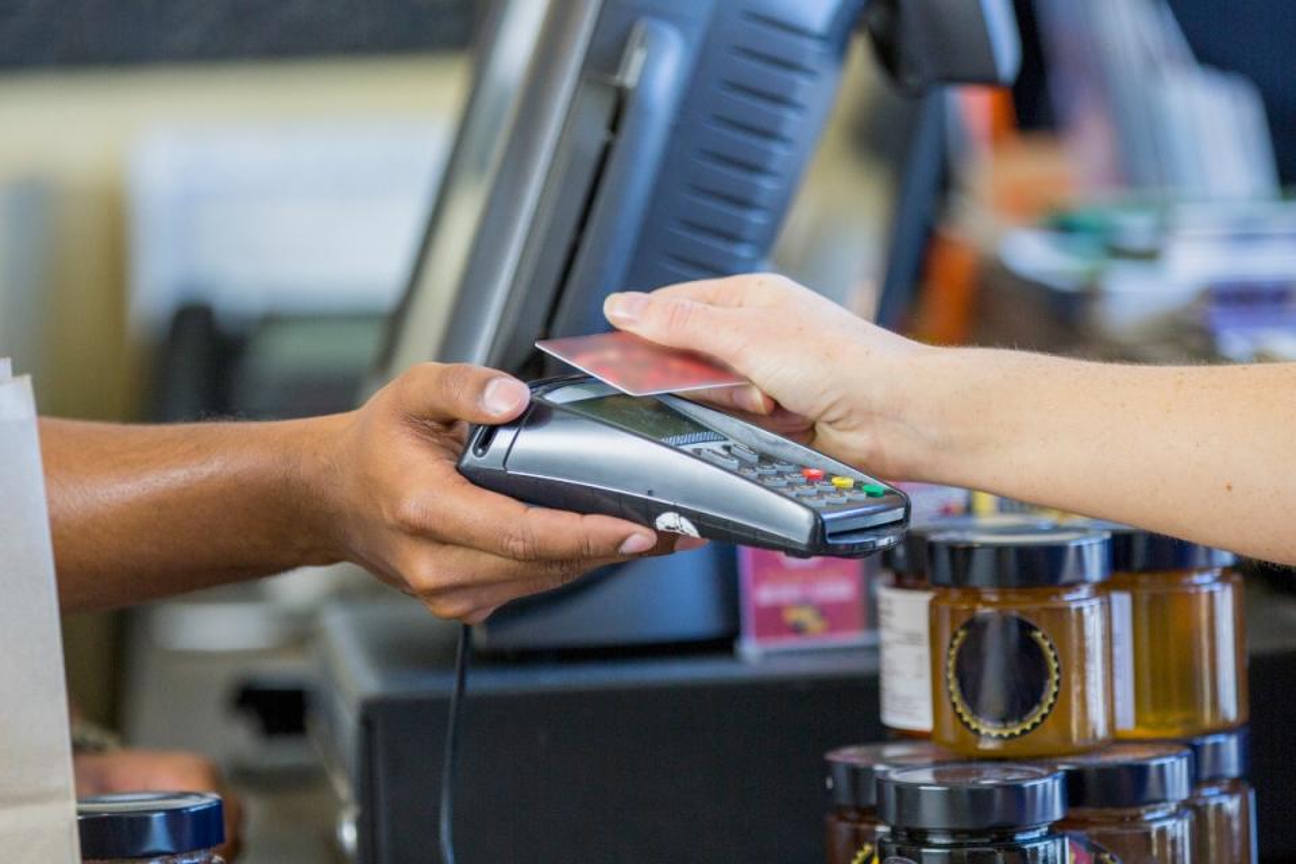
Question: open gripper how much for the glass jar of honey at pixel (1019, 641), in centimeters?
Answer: Approx. 6.9 centimeters.

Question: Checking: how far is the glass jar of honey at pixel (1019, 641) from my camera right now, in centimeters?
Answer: Approx. 115.2 centimeters.

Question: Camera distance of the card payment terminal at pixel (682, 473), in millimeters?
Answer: Approx. 1085 millimeters.

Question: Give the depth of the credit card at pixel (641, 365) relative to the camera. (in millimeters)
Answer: Approx. 1185 millimeters.

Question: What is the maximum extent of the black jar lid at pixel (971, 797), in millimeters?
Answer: Approx. 67 millimeters.

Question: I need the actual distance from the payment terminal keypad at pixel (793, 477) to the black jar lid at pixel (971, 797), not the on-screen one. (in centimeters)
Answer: Approx. 13.4 centimeters.

